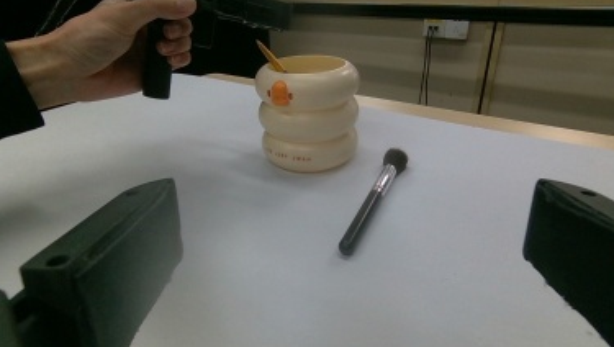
The distance from the camera to the point at (601, 247) is 71 mm.
Ranking the point at (550, 231) and the point at (94, 89) by depth, the farther comes out as the point at (94, 89).
Looking through the camera, the point at (365, 166) is about 368 mm away.
Between the point at (207, 66) and the point at (508, 246), the lens is nearest to the point at (508, 246).
